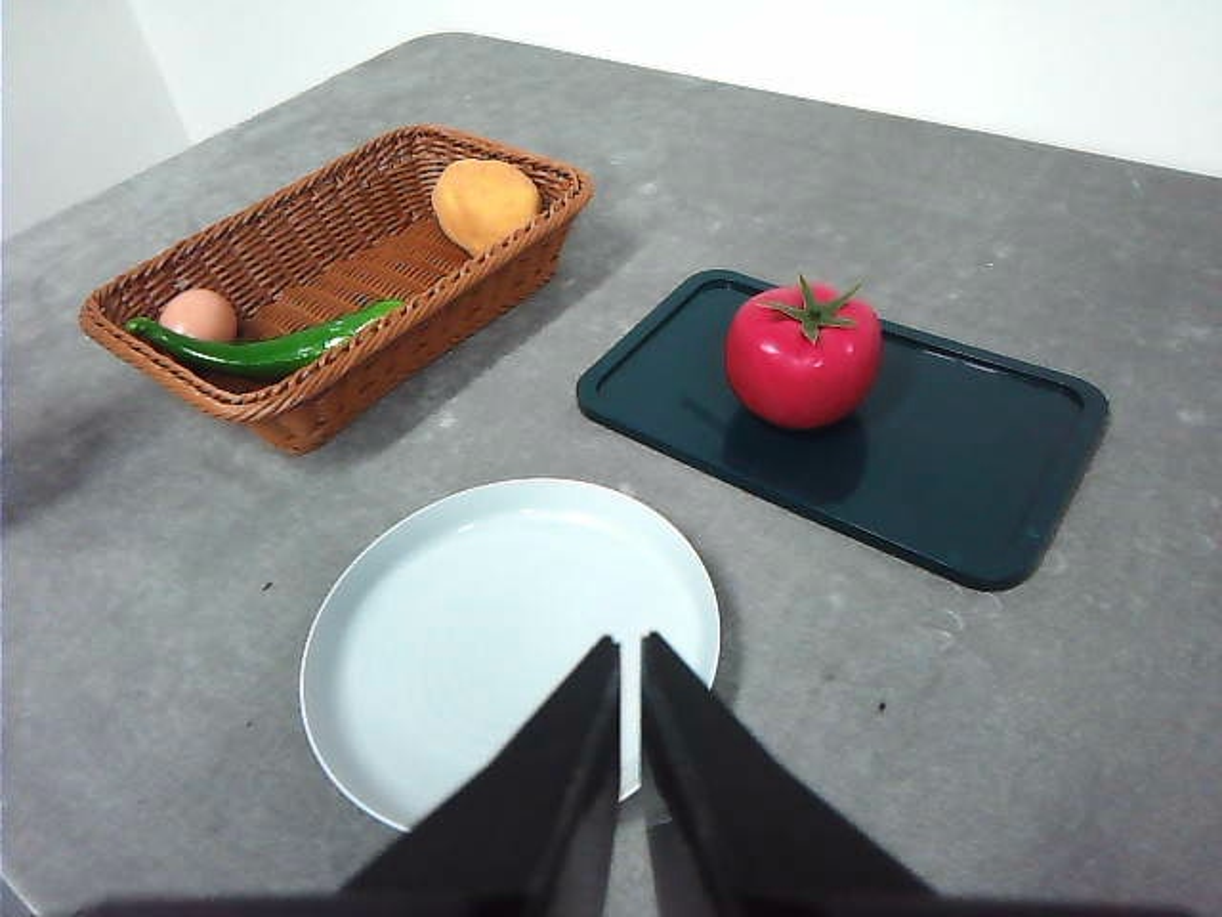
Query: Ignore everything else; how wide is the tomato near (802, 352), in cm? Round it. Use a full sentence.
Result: Edge to edge, the tomato near (802, 352) spans 8 centimeters.
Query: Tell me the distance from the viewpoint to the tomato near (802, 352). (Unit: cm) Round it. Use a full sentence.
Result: The z-distance from the camera to the tomato near (802, 352) is 43 centimeters.
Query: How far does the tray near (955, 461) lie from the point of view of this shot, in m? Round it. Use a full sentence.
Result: Relative to the camera, the tray near (955, 461) sits at a depth of 0.45 meters.
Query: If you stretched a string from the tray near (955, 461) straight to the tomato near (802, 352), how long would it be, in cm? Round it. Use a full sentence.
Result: A straight line from the tray near (955, 461) to the tomato near (802, 352) would be 10 centimeters long.
